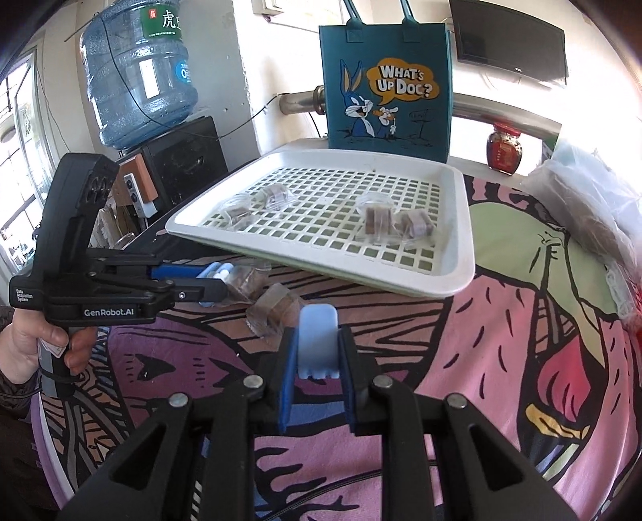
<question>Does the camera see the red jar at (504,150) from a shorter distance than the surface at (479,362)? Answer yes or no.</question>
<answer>no</answer>
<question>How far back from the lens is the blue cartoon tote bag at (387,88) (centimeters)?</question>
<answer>37</answer>
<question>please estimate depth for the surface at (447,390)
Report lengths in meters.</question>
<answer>0.12</answer>
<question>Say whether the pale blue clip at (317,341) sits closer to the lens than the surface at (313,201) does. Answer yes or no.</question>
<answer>yes</answer>
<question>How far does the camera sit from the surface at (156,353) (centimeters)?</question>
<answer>16</answer>
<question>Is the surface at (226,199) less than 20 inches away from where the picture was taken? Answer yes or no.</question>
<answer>yes</answer>
